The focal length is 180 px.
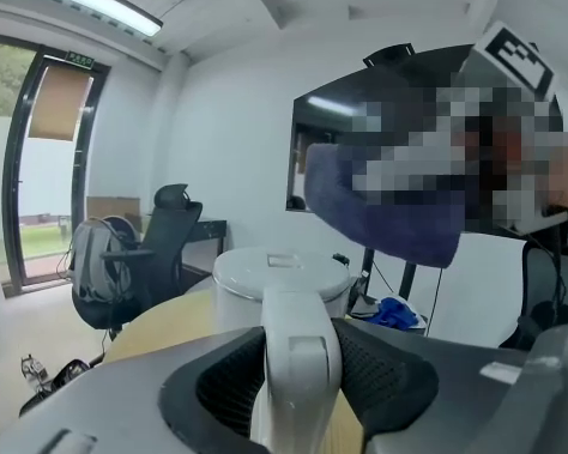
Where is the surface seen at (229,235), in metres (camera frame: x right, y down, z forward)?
(-0.472, 0.072, 1.531)

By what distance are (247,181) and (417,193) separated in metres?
1.41

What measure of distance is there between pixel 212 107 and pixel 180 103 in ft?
2.11

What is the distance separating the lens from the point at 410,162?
0.10 meters

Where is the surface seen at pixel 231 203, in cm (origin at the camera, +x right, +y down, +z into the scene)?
(-44.1, -20.3, 149.2)

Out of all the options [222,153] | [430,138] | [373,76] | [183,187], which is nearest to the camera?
[430,138]

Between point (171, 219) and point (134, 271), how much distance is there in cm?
46.4

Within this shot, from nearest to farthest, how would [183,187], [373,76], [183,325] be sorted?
[183,325]
[373,76]
[183,187]

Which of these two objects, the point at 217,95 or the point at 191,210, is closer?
the point at 191,210

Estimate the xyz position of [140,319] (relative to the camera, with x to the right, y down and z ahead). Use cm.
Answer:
(-35.6, 22.7, 35.3)

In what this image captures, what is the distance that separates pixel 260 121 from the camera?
132.4 centimetres

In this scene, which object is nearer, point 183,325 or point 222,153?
point 183,325

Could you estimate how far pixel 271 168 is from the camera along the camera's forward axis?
51.63 inches

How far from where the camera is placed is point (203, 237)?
4.287 feet

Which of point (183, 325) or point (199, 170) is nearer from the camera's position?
point (183, 325)

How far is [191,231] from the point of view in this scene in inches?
38.57

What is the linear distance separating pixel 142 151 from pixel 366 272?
2.57 metres

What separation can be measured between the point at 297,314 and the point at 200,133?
199.1 cm

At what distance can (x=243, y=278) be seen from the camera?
0.13 m

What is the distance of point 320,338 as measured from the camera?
9.0 cm

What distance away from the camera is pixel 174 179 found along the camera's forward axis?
180.7 centimetres

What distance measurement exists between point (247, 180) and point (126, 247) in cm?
96.1

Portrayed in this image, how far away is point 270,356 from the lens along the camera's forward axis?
0.08 m
